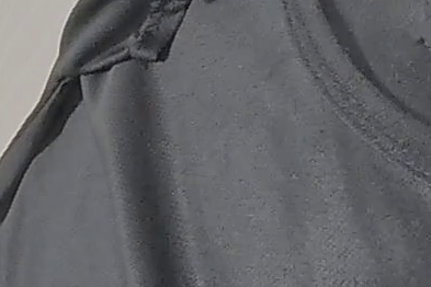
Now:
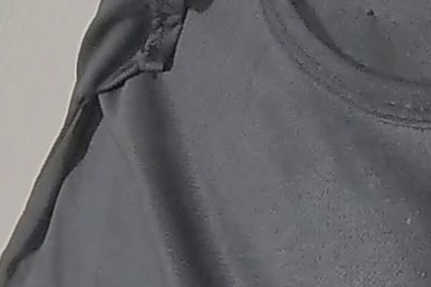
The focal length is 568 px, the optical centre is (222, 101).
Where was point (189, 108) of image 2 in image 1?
[181, 111]
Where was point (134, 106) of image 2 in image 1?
[118, 96]
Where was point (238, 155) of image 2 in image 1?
[233, 178]
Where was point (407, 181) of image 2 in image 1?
out of view
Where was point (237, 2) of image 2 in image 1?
out of view
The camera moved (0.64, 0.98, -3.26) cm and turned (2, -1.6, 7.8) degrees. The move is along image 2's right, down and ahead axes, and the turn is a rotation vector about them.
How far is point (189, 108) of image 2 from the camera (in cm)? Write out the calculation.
Same point in image 1: (181, 111)
Lens distortion: small
Without the rotation = (181, 111) rotated by (-2, 1.6, -7.8) degrees = (200, 135)
Shift in y = 135 - 108 = 27 px
Pixels from centre = 135 - 101 = 34 px
Depth = (focal length * move down - pixels from centre * move ahead) / shift = (568 * 0.98 - 34 * (-3.26)) / 27 = (556.64 - (-110.84)) / 27 = 667.48 / 27 = 24.7 cm
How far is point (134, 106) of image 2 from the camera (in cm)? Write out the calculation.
Same point in image 1: (118, 96)
Lens distortion: small
Without the rotation = (118, 96) rotated by (-2, 1.6, -7.8) degrees = (136, 129)
Shift in y = 129 - 106 = 23 px
Pixels from centre = 129 - 101 = 28 px
Depth = (focal length * move down - pixels from centre * move ahead) / shift = (568 * 0.98 - 28 * (-3.26)) / 23 = (556.64 - (-91.28)) / 23 = 647.92 / 23 = 28.2 cm
